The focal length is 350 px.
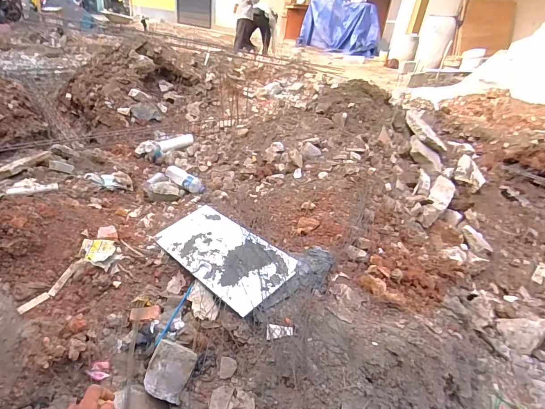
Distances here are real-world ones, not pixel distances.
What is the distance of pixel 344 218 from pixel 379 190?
376 millimetres

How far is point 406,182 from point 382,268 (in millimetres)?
927

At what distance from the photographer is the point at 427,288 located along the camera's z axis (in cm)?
122.6

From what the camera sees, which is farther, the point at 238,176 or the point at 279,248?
the point at 238,176

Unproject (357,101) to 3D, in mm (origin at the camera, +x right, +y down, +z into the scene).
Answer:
(481, -595, 2173)

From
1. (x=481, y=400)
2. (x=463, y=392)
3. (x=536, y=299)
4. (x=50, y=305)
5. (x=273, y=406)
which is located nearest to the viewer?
(x=273, y=406)

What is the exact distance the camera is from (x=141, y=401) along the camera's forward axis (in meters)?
0.840

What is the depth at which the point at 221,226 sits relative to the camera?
4.100ft

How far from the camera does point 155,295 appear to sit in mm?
1051

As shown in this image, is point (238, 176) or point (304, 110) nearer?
point (238, 176)

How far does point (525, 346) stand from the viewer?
1.513 metres

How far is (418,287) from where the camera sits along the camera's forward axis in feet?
3.964

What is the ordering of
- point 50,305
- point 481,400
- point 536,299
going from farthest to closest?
1. point 536,299
2. point 481,400
3. point 50,305

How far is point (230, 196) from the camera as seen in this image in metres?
1.551

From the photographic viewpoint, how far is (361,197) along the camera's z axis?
1.429 meters

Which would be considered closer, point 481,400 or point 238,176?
point 481,400

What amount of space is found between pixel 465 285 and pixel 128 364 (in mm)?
1319

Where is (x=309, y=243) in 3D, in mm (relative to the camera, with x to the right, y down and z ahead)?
(116, 132, 1181)

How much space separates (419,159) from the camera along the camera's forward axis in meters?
2.053

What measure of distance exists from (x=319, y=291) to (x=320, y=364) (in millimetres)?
207

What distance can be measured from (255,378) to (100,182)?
1219 mm

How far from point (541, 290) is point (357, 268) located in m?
1.257

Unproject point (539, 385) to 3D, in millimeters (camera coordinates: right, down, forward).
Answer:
(984, 681, 1410)
